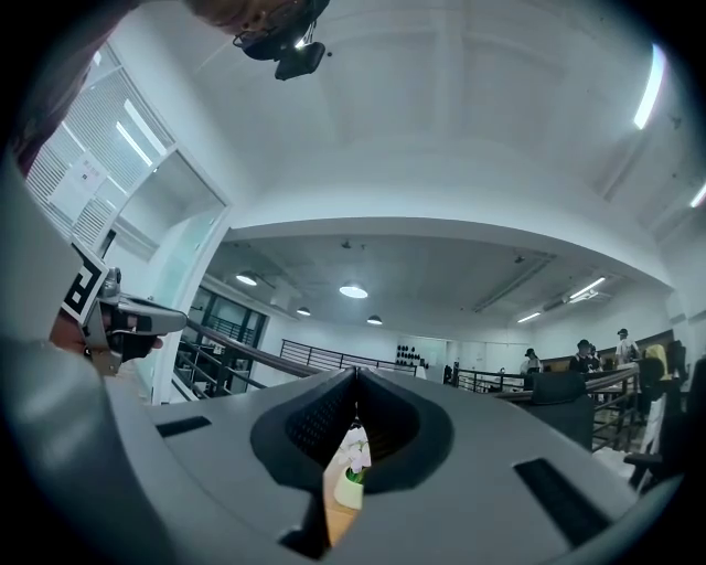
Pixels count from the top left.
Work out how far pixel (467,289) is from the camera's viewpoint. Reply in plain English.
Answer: Maybe 519 cm.
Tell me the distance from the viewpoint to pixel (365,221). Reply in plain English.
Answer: Estimated at 138 cm.
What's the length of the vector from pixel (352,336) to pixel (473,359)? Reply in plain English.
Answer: Estimated: 576 cm.
